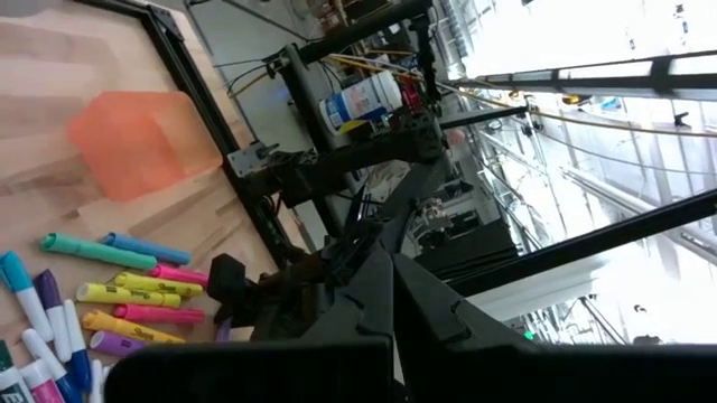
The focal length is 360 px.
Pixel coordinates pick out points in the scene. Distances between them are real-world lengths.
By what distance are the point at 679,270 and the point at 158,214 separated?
14.261ft

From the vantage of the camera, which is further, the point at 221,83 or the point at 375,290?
the point at 221,83

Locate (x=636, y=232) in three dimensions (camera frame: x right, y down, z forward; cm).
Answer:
(50.6, 5.0, 66.1)

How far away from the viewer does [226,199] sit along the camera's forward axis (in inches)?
27.17

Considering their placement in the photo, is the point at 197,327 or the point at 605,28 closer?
the point at 197,327

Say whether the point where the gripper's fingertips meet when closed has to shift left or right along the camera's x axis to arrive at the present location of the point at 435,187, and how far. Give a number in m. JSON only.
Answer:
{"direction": "right", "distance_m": 0.098}

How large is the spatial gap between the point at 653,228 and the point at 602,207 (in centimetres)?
378.9

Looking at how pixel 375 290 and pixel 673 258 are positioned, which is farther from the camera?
pixel 673 258

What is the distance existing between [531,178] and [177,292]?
4.83 meters

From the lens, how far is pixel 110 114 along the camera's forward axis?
0.46 meters

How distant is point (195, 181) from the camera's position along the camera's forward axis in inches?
24.40

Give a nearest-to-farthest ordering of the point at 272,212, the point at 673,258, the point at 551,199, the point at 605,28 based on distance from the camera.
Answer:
the point at 272,212
the point at 605,28
the point at 673,258
the point at 551,199

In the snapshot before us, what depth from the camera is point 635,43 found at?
264.7 centimetres

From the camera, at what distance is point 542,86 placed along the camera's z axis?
3.21 meters

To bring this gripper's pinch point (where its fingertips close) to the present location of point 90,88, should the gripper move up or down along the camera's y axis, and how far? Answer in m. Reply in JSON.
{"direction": "up", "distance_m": 0.173}

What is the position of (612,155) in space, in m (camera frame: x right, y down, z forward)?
(2.528, -0.505, 3.630)

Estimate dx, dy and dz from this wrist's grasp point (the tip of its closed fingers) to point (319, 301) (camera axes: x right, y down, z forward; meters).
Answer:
(-0.059, 0.093, 0.310)

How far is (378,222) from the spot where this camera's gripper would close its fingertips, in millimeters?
351

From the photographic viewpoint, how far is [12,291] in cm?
31.1

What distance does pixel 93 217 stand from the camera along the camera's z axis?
0.40 metres

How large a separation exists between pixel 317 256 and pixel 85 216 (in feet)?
0.87

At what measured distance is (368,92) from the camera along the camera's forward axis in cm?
99.5

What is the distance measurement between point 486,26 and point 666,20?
252.8cm

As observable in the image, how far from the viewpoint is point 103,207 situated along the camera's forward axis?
0.42 meters

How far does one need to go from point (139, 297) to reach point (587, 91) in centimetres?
297.3

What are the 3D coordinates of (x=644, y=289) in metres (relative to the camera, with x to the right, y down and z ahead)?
(2.971, 0.887, 3.769)

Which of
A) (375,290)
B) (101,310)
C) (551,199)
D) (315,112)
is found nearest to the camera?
(375,290)
